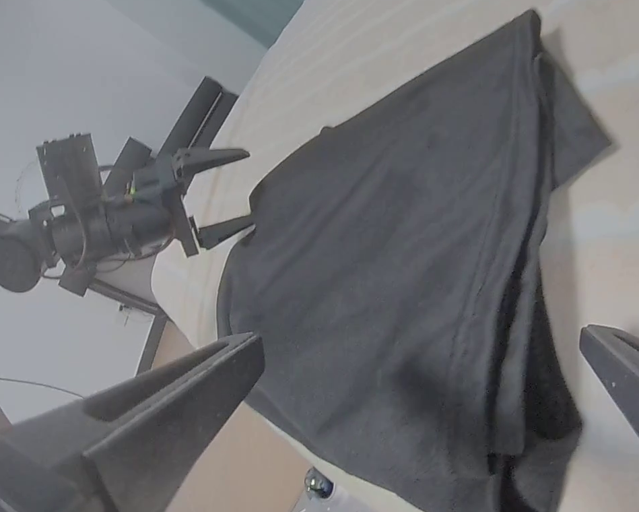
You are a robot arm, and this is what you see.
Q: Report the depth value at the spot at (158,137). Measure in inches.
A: 91.4 in
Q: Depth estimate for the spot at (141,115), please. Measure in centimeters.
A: 226.4 cm
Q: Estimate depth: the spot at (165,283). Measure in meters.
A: 0.739 m
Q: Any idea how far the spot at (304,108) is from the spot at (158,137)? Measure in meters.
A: 2.253 m
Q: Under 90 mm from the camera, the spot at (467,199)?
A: no
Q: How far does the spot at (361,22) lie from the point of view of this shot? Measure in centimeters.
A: 42.8 cm
